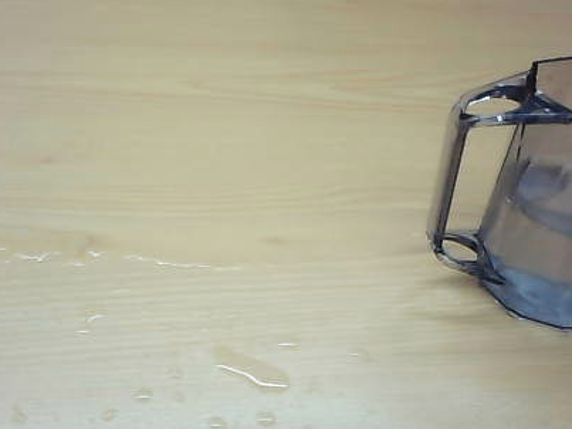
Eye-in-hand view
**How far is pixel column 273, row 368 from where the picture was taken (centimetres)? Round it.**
Roughly 27 cm from the viewpoint.

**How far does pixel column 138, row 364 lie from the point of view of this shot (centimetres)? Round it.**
It's 26 cm away.

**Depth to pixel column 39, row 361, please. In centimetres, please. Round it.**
26 cm from the camera.

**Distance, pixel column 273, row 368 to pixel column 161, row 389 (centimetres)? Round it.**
5 cm

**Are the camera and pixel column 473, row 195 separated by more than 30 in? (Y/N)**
N

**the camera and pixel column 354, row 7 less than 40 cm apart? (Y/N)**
N

